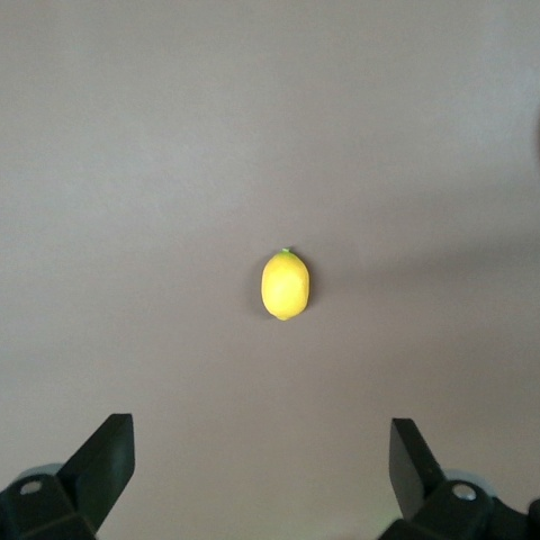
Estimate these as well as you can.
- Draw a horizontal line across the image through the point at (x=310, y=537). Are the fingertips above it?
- Yep
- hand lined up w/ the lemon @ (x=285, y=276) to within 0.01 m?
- Nope
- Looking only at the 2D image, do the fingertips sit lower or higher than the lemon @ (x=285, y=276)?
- Lower
